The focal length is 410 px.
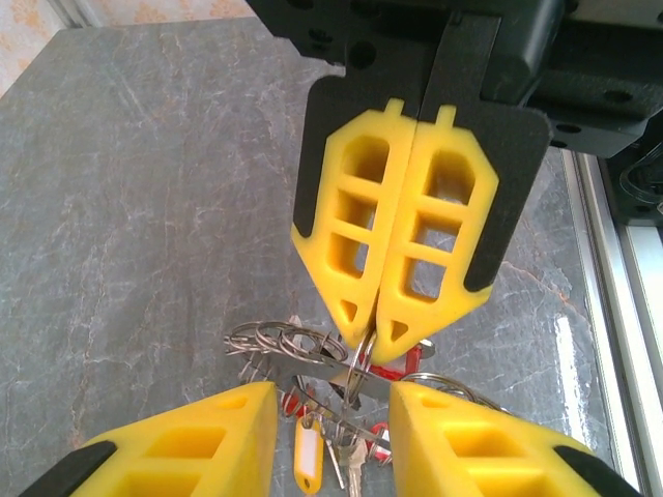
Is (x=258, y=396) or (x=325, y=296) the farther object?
(x=325, y=296)

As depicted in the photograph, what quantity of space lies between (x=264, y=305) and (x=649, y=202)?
1.041 feet

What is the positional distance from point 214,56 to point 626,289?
0.526 m

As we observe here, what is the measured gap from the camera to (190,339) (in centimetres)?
32.7

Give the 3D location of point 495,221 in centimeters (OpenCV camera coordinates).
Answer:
(3.6, -0.6, 8.7)

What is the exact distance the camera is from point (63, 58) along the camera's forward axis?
1.967ft

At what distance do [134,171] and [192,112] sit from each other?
0.101 meters

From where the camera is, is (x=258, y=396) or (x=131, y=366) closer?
(x=258, y=396)

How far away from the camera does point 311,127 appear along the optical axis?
0.318ft

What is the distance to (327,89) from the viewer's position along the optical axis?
9.3 cm

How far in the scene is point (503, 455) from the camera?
0.067 meters

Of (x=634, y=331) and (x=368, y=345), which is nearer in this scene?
(x=368, y=345)

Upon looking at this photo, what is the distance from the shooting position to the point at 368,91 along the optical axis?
0.296ft

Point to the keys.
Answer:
(352,471)

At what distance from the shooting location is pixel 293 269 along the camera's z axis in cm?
34.6

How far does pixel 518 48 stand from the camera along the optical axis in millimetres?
77

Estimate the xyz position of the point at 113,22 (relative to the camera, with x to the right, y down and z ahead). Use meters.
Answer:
(-0.365, -0.390, 0.692)

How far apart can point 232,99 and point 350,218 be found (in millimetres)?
426
